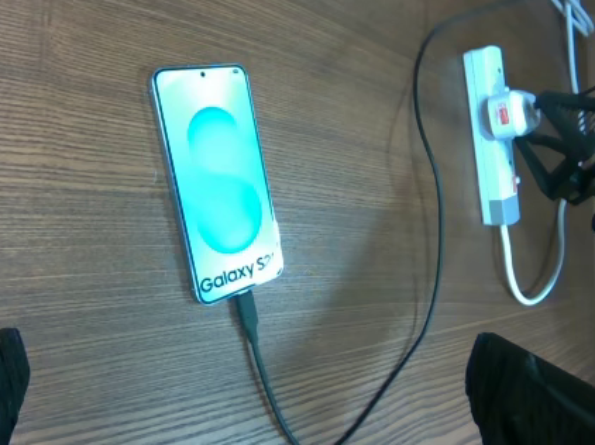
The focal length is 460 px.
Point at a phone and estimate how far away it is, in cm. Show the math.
Position in the image: (202, 93)
Edge pixels: (195, 67), (243, 290)
Size in pixels = √((243 - 195)² + (290 - 67)²) = 228 px
Actual size ≈ 14.4 cm
Distance = focal length × actual size / size in pixels = 460 × 14.4 / 228 = 29.1 cm
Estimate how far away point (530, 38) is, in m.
0.651
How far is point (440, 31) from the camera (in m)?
0.489
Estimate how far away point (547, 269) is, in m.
0.647
